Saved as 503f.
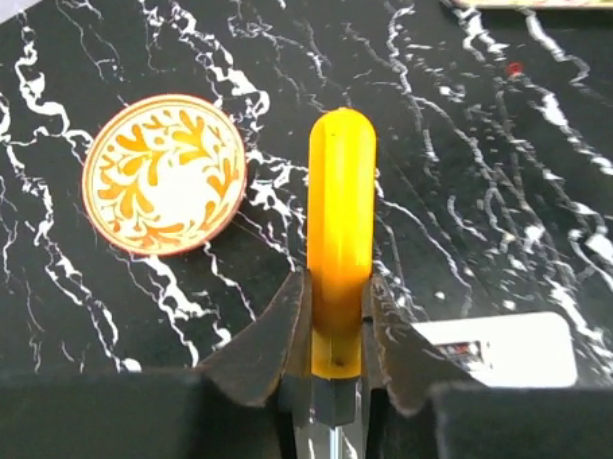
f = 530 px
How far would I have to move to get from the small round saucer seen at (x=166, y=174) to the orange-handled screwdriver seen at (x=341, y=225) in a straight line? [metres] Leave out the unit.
0.294
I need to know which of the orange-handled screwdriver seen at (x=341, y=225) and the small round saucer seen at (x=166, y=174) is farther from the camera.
small round saucer
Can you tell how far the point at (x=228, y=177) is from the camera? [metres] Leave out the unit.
0.387
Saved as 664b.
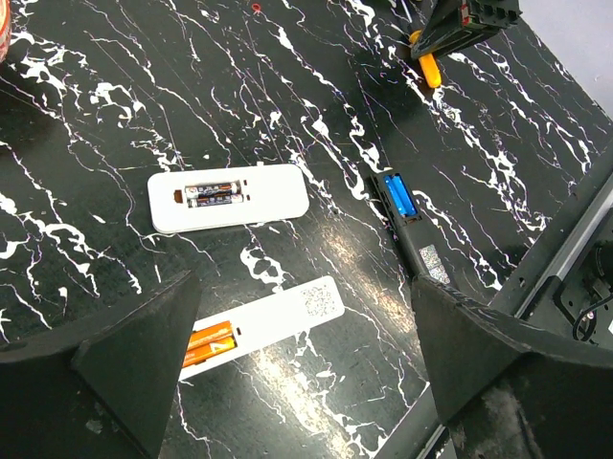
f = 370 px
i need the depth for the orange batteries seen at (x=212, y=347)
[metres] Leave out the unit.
0.271
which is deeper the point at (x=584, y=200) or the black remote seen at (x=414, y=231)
point at (x=584, y=200)
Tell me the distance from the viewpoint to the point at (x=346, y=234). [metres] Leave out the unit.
0.357
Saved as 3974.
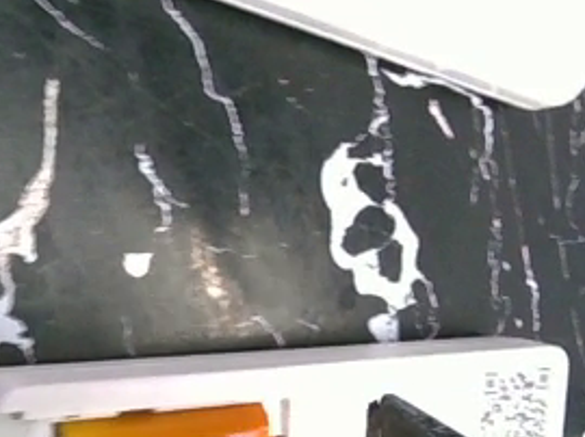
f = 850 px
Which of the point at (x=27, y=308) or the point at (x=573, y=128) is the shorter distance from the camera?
point at (x=27, y=308)
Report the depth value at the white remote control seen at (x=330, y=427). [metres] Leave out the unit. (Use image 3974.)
0.174
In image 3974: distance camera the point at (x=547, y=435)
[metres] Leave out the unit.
0.216
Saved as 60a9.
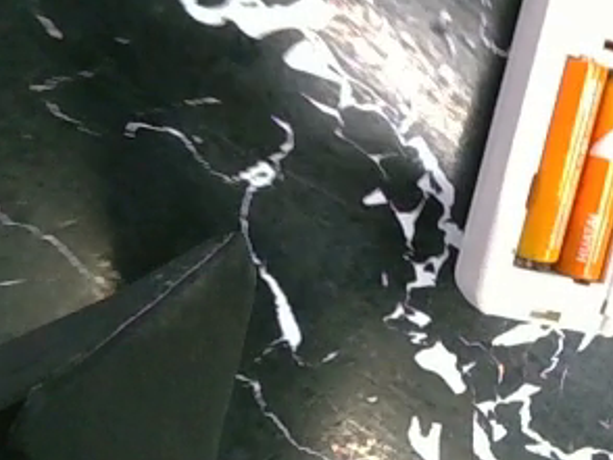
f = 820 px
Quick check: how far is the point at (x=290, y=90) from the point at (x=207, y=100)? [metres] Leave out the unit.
0.017
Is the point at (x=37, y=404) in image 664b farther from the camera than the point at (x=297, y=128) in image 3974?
no
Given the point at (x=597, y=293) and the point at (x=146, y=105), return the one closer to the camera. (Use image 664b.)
point at (x=146, y=105)
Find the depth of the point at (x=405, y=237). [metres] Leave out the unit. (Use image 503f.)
0.385
